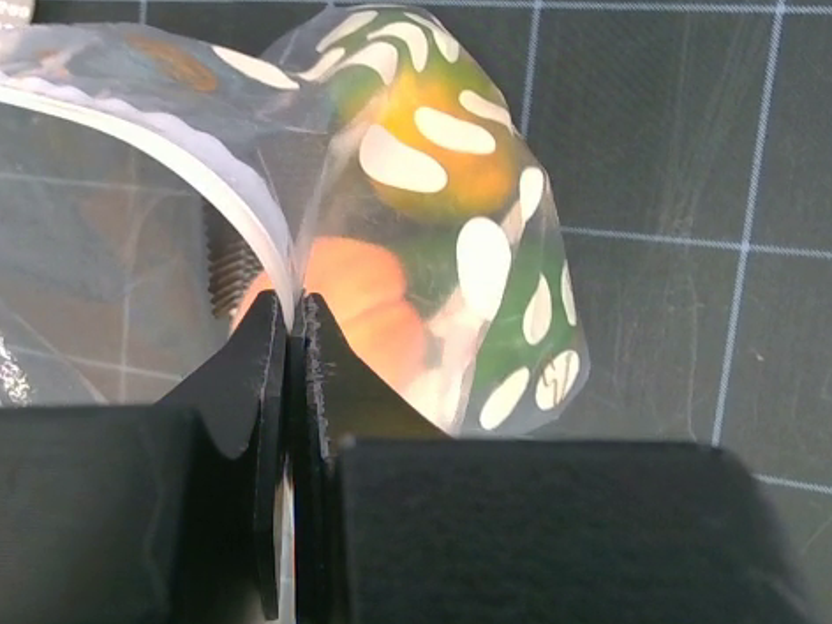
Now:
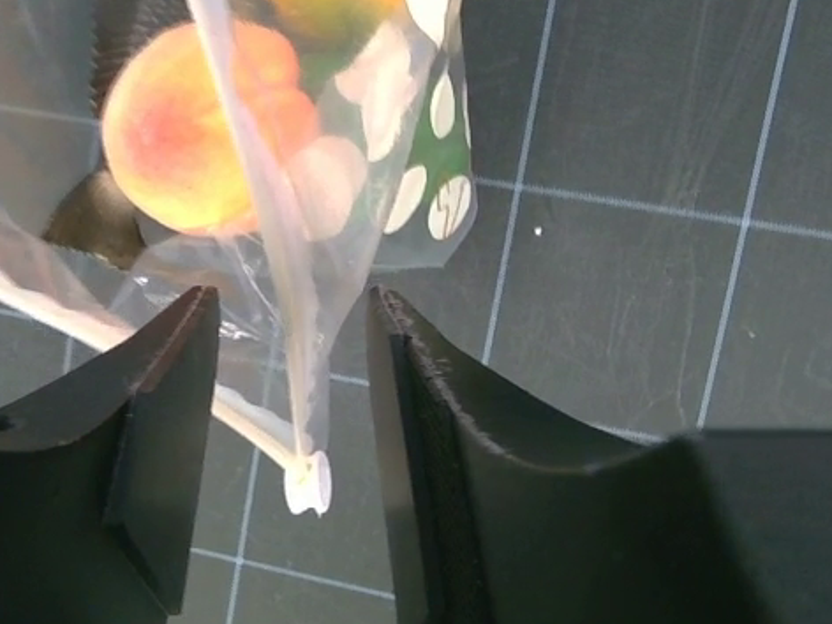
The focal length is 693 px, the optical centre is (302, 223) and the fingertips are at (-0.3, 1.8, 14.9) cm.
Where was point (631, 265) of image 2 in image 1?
[631, 294]
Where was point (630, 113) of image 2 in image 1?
[618, 148]
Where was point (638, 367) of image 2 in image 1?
[646, 393]
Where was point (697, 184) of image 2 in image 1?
[691, 212]
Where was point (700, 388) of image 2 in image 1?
[711, 412]
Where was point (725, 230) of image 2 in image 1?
[724, 255]
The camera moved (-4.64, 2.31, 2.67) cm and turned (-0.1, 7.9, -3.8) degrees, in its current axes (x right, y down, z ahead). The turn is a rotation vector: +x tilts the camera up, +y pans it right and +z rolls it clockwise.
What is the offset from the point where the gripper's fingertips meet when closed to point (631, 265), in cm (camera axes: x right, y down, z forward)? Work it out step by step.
In image 1: (631, 294)
Lens distortion: small
With the camera's turn undone = (631, 294) rotated by (0.1, -7.9, 3.8) degrees = (515, 307)
Shift in x = 515 - 631 = -116 px
Pixels from centre = 515 - 302 = 213 px
Depth = (focal length × move right - pixels from centre × move ahead) / shift = (693 × (-4.64) - 213 × 2.67) / (-116) = (-3215.52 - 568.71) / (-116) = -3784.23 / (-116) = 32.6 cm
Right of the camera ≈ 15.7 cm
Down from the camera ≈ 2.0 cm
Offset = (right, down, depth) - fingertips = (15.7, 2.0, 32.6) - (-0.3, 1.8, 14.9) = (16.0, 0.2, 17.7) cm
Between the fingers? no
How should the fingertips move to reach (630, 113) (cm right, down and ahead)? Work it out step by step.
In image 1: (618, 148)
Lens distortion: small
With the camera's turn undone = (618, 148) rotated by (0.1, -7.9, 3.8) degrees = (513, 168)
Shift in x = 513 - 630 = -117 px
Pixels from centre = 513 - 302 = 211 px
Depth = (focal length × move right - pixels from centre × move ahead) / shift = (693 × (-4.64) - 211 × 2.67) / (-117) = (-3215.52 - 563.37) / (-117) = -3778.89 / (-117) = 32.3 cm
Right of the camera = (x - centre x) × depth / focal length = (630 - 302) × 32.3 / 693 = 15.3 cm
Down from the camera = (y - centre y) × depth / focal length = (113 - 223) × 32.3 / 693 = -5.1 cm
Offset = (right, down, depth) - fingertips = (15.3, -5.1, 32.3) - (-0.3, 1.8, 14.9) = (15.6, -6.9, 17.4) cm
Between the fingers? no
